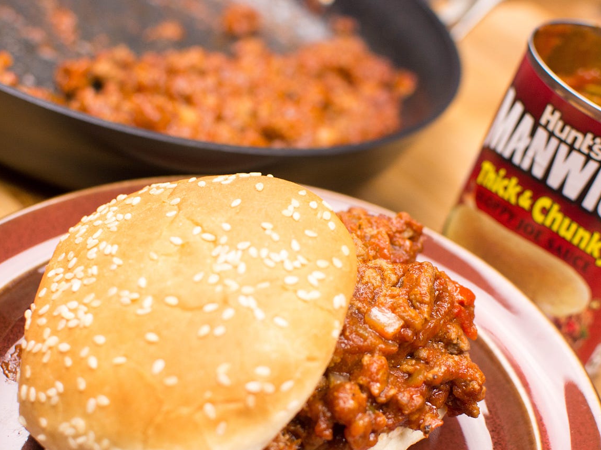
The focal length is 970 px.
The range from the camera to the sesame seed bun located at [184, 325] is 25.4 cm.
The spot at pixel [368, 317] has a depth from the camera of 27.6 cm.
The spot at pixel [582, 33] lies at a distance from the sesame seed bun located at [184, 325] of about 19.9 cm.
The direct distance between the spot at pixel [164, 325] and the spot at pixel [368, 317] works out to 6.0 cm.
In this image, the depth of the spot at pixel [580, 54] is roughly 36.3 cm.
Measured from the camera, the spot at pixel [582, 33] is 35.9 cm away.
Seen from the camera, the spot at pixel [164, 325] lies at a depth of 25.4 cm.
